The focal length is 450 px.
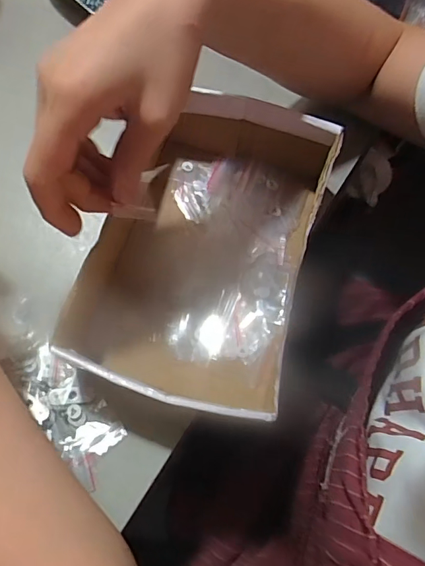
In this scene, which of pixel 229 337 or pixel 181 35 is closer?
pixel 181 35

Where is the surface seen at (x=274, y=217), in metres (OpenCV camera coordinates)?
(0.053, -0.056, 0.383)

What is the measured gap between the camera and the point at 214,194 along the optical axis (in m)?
0.39

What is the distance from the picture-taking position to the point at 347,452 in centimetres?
31.3

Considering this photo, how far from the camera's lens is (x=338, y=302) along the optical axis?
545mm

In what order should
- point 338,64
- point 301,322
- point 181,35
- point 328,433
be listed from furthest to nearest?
point 301,322, point 328,433, point 338,64, point 181,35

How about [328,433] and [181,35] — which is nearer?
[181,35]

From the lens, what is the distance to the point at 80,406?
12.98 inches

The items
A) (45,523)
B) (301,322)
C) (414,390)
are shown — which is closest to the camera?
(45,523)

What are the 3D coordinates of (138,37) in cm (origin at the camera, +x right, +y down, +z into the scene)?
(-3.6, -11.9, 21.8)

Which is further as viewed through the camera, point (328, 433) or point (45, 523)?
point (328, 433)

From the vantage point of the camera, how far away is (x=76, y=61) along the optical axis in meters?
0.21

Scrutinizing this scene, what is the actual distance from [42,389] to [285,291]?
200 mm

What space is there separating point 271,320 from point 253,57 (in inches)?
7.63

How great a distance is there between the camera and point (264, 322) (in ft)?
1.16

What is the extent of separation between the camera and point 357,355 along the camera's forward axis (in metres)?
0.49

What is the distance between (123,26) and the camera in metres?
0.22

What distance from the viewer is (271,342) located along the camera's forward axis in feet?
1.15

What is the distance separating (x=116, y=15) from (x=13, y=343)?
23.4 cm

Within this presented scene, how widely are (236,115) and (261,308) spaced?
158 millimetres

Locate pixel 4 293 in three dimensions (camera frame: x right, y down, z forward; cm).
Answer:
(-16.7, 0.8, 36.0)

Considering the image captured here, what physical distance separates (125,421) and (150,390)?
0.246 feet

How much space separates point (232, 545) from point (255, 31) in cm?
45.2
